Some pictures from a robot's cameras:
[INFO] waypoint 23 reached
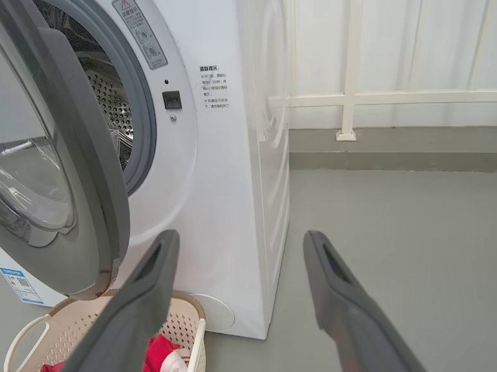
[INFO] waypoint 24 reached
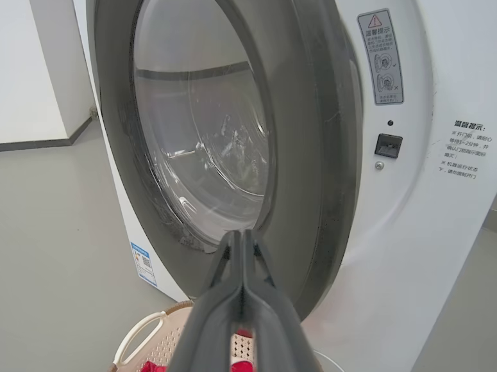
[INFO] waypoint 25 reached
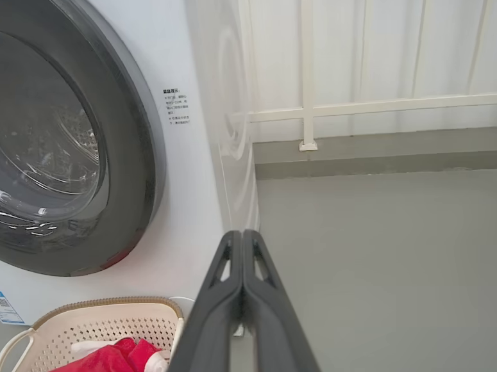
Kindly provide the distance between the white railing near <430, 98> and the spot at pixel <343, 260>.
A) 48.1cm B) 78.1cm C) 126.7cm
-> B
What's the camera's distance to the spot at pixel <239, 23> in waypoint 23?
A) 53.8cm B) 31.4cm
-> B
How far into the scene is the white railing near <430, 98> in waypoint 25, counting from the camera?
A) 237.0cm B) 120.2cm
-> B
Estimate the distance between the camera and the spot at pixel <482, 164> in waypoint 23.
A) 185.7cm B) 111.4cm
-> B
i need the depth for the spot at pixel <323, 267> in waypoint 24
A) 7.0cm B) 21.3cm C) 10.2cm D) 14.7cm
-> B
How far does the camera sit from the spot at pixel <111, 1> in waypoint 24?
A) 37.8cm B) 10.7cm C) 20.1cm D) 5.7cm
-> A
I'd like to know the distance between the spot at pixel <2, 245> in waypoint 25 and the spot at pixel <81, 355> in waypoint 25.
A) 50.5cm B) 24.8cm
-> B
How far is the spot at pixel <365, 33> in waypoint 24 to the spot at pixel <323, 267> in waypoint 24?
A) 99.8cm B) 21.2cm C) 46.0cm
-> B
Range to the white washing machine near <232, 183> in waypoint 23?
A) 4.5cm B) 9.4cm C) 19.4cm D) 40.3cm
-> D
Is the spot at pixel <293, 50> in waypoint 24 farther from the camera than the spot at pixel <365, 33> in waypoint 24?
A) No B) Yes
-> A
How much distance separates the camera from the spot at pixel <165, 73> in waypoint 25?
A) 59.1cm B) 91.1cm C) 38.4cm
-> C
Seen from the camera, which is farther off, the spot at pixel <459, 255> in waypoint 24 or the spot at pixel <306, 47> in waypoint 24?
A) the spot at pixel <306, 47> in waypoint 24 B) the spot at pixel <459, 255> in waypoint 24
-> B
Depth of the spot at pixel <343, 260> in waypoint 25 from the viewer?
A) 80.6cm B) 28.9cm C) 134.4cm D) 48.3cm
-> A
